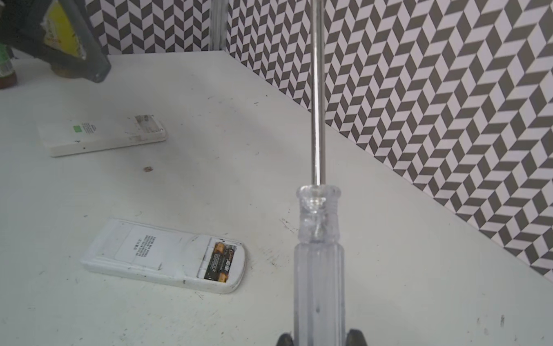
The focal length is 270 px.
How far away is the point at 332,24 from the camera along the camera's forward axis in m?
0.571

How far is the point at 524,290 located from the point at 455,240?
0.116 m

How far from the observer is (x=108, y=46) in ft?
2.175

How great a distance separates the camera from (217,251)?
0.998 feet

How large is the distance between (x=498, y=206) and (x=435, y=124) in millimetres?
171

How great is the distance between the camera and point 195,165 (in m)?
0.430

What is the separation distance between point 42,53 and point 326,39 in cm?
50.0

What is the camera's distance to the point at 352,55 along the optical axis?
0.555 metres

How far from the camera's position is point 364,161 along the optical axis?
551 millimetres

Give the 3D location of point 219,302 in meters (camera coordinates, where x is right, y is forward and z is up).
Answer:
(-0.056, 0.277, -0.124)

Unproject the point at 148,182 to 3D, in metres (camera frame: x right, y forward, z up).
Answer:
(-0.165, 0.383, -0.015)

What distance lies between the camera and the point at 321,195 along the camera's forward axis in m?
0.086

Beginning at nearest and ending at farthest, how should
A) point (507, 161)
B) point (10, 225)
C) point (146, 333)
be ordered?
1. point (146, 333)
2. point (10, 225)
3. point (507, 161)

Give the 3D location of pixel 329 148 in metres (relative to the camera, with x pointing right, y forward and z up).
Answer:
(0.115, 0.557, 0.045)

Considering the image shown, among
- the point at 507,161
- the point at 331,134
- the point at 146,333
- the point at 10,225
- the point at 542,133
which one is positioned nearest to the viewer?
the point at 146,333

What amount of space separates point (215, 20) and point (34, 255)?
0.676m

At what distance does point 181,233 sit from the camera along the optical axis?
31.4cm

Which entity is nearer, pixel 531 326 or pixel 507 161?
pixel 531 326

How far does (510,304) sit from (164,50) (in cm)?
86.2

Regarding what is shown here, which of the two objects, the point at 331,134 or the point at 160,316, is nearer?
the point at 160,316

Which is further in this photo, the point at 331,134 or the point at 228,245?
the point at 331,134

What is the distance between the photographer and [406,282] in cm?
33.7

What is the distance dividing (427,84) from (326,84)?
0.703 feet
